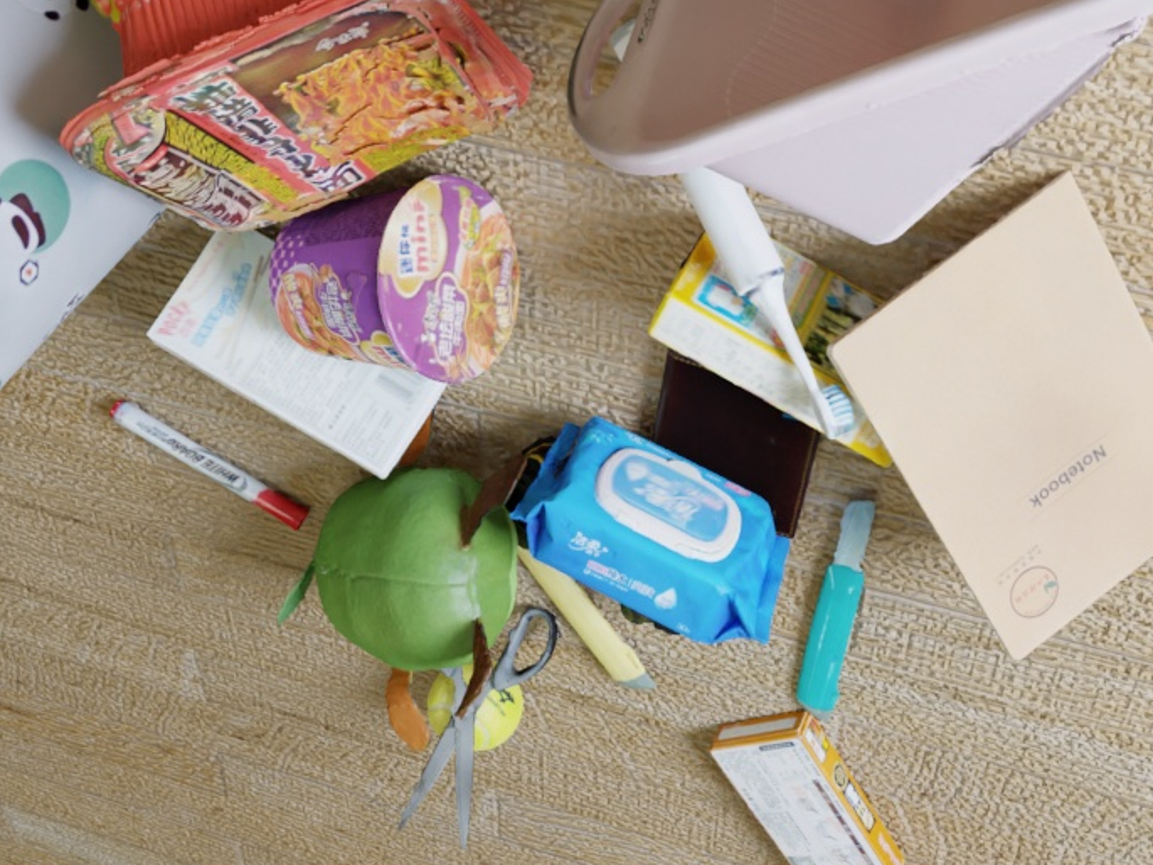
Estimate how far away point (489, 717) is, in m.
1.040
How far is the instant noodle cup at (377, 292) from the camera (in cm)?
83.7
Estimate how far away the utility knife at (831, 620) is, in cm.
95.2
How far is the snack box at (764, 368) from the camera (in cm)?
78.4
